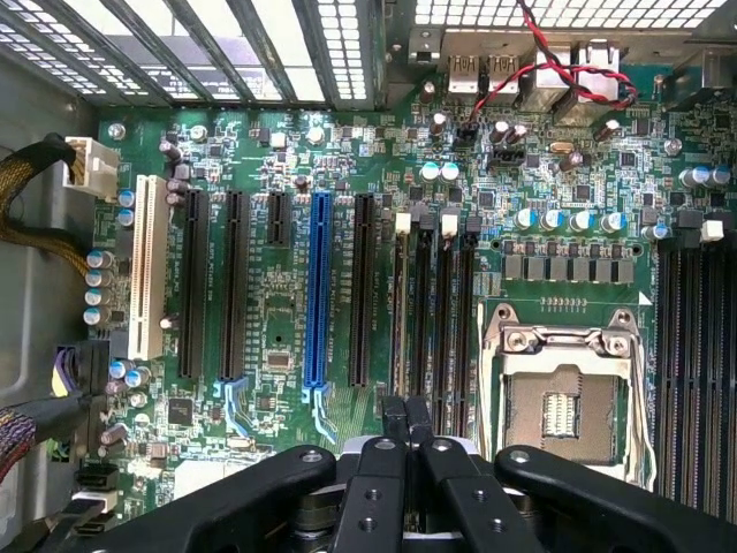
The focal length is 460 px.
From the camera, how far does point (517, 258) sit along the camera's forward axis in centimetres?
21.1

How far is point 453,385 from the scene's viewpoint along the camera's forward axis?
213 mm

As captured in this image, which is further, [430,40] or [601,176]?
[601,176]

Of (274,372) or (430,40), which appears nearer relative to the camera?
(430,40)

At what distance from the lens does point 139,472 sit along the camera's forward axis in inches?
8.70

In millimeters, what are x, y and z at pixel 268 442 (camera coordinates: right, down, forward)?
(-48, 78, 219)

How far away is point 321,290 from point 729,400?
196 mm

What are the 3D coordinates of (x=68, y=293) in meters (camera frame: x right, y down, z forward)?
(-0.143, 0.006, 0.215)

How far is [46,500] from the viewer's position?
212 mm

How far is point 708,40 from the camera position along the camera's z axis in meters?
0.184

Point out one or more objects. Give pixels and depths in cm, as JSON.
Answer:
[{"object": "square metal socket", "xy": [563, 398], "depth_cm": 21.1}]

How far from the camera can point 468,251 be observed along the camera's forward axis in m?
0.212

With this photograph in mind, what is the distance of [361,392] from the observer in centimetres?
21.8

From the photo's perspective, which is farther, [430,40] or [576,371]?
[576,371]

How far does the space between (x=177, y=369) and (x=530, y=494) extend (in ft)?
0.552

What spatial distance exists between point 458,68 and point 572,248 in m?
0.098

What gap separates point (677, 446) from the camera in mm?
209

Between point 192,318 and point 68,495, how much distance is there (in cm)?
10.5
